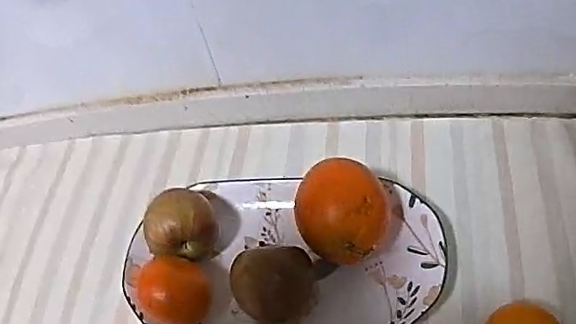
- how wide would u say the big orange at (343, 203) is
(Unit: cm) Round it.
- roughly 8 cm
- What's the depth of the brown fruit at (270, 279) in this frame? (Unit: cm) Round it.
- It's 38 cm away.
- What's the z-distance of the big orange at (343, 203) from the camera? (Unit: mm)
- It's about 397 mm away.
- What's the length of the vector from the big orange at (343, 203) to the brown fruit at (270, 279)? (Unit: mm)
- Around 76 mm, point to point.
